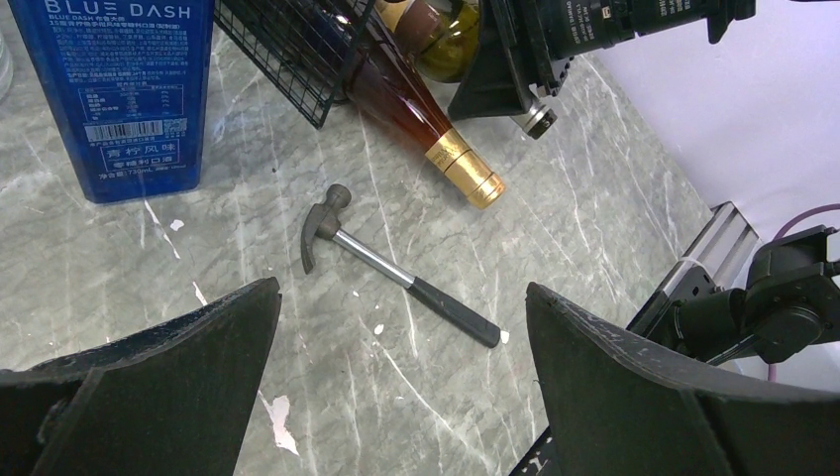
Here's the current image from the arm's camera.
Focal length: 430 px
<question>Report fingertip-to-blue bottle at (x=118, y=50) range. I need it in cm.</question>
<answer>13.9 cm</answer>
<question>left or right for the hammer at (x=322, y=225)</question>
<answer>left</answer>
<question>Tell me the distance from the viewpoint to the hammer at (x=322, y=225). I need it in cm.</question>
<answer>28.6 cm</answer>
